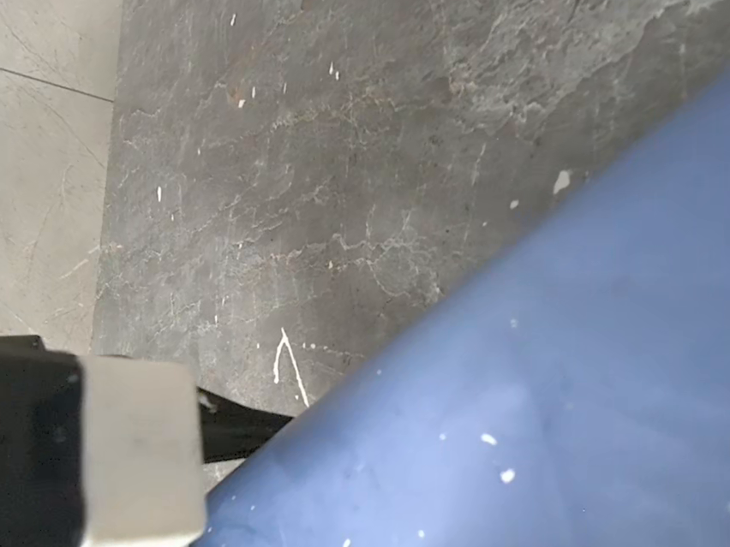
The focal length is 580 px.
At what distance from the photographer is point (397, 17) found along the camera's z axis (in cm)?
22.7

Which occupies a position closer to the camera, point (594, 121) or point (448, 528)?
point (448, 528)

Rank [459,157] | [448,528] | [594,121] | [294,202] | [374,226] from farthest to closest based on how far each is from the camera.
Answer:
1. [294,202]
2. [374,226]
3. [459,157]
4. [594,121]
5. [448,528]

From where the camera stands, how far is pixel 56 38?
1.928ft

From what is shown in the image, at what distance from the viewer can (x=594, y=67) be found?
0.516 ft

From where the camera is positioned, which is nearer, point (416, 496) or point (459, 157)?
point (416, 496)

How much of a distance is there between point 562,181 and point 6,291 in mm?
585

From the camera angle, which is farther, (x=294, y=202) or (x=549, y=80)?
(x=294, y=202)

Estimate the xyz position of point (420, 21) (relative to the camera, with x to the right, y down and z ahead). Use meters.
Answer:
(0.020, -0.082, 0.215)

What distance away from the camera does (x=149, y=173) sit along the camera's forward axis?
1.477ft

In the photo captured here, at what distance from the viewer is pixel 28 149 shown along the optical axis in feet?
1.912

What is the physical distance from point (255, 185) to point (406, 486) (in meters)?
0.236

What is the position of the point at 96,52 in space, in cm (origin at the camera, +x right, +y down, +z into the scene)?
(-26.0, -19.6, 60.6)

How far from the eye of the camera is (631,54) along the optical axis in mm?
149

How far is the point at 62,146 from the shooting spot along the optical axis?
598 mm

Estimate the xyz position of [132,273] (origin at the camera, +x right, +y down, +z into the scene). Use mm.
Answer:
(-183, 3, 470)

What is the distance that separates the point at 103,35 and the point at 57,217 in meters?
0.171

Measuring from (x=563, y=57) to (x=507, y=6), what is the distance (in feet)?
0.096

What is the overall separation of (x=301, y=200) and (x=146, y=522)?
0.175 m

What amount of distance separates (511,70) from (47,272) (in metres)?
0.558

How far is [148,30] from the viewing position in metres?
0.474

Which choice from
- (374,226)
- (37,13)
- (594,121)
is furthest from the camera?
(37,13)

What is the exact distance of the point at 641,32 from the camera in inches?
5.83
